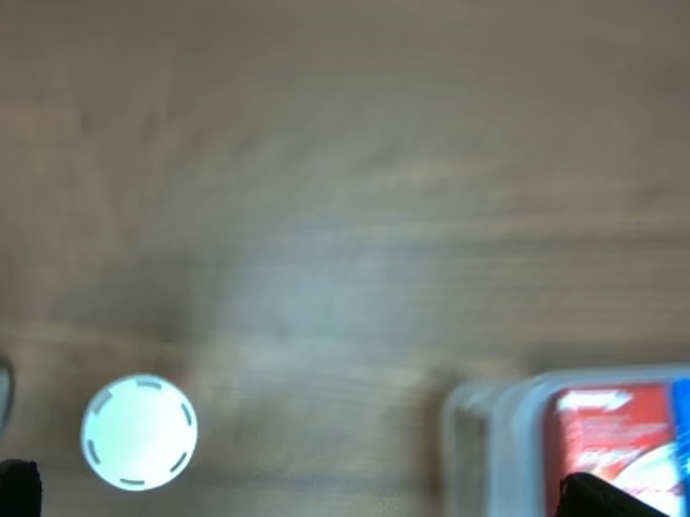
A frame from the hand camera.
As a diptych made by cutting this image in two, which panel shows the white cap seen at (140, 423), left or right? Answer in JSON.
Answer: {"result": "left"}
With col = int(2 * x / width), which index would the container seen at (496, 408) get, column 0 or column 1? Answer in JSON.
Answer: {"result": "column 1"}
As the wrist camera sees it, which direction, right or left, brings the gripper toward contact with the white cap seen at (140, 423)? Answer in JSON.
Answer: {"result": "left"}
